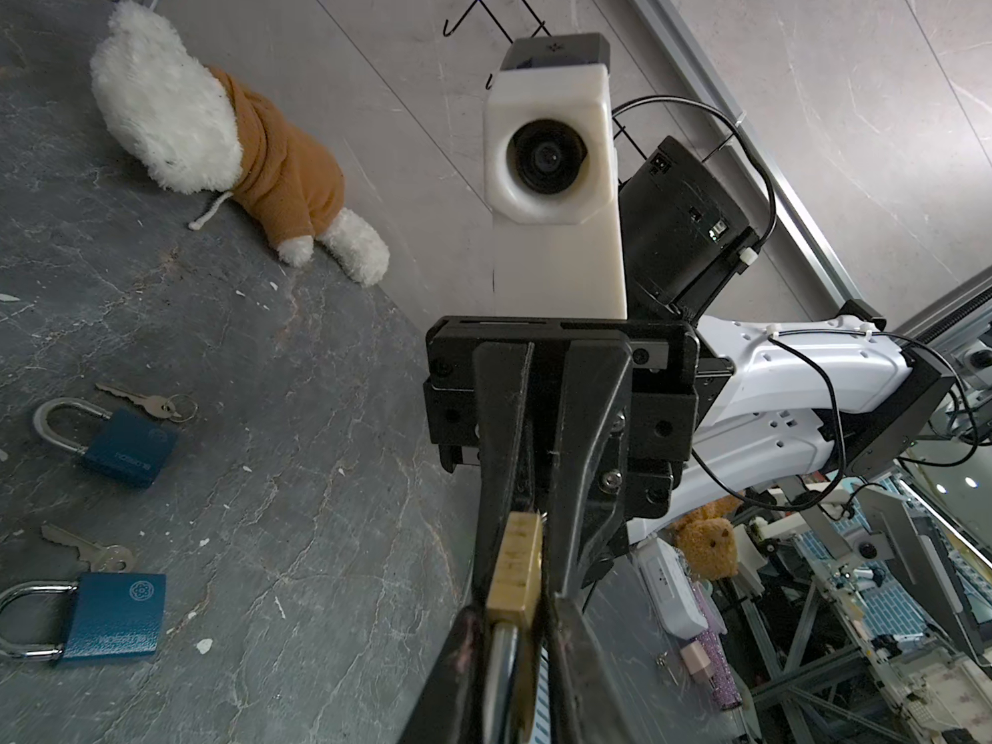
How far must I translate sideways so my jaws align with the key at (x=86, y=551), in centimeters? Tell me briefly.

Maybe 21.7 cm left.

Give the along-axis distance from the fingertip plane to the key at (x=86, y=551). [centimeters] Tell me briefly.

I'd say 10.8 cm.

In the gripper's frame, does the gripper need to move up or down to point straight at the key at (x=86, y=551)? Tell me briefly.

Move the gripper down.

